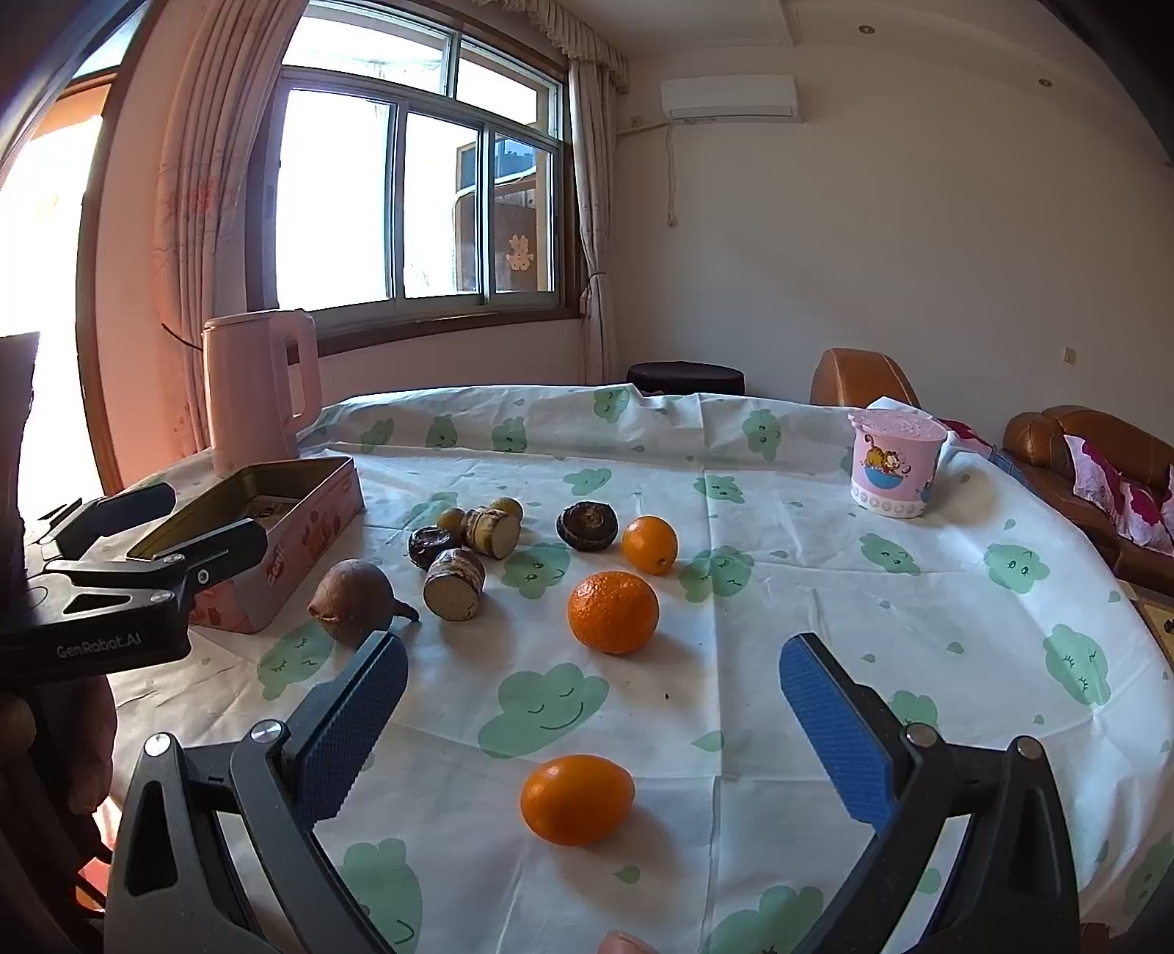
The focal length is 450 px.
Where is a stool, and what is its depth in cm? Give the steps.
Pixel: (654, 376)
Opposite edges: (626, 378), (743, 378)
Span in pixels = 743 − 626 = 117 px
Real span ≈ 57.3 cm
Depth = focal length × real span ÷ span in pixels = 450 × 57.3 ÷ 117 = 220.4 cm
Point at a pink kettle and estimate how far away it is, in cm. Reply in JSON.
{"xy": [254, 425], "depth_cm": 45.6}
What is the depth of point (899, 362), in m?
1.95
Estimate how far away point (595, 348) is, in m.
2.39
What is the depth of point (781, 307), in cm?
215.5
